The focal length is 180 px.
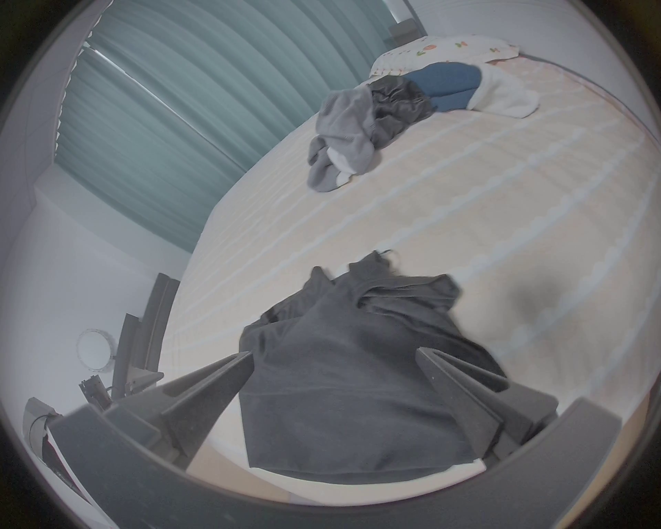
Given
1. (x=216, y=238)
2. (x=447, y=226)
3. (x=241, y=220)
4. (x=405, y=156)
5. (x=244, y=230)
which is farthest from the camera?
(x=216, y=238)

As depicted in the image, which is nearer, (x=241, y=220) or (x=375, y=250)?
(x=375, y=250)

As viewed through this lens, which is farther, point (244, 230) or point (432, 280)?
point (244, 230)

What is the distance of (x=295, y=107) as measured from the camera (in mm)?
1062

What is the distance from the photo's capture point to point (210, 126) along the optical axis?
103.6 centimetres

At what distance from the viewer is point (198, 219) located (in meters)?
1.76

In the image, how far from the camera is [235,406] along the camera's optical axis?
9.19 inches

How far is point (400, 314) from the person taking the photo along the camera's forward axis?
0.16 m

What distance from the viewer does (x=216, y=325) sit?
1.256 ft

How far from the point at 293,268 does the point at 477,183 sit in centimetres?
29.5

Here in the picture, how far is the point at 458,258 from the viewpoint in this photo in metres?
0.15

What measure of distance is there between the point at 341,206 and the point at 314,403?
28.2 cm

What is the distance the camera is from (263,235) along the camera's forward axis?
429 millimetres

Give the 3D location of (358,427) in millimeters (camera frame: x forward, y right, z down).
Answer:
(125, 26, 146)

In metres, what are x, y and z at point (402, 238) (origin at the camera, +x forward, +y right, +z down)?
(0.204, 0.086, -0.032)

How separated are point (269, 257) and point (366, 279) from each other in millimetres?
239

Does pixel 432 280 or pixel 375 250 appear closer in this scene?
pixel 432 280

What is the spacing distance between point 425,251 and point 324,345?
14.8cm

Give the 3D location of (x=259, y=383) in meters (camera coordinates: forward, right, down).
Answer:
(0.211, -0.100, 0.165)

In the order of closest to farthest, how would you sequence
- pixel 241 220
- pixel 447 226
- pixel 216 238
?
pixel 447 226
pixel 241 220
pixel 216 238

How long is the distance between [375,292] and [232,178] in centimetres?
182.1

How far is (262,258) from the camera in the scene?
37.5 cm

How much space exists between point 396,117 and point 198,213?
218.1 centimetres
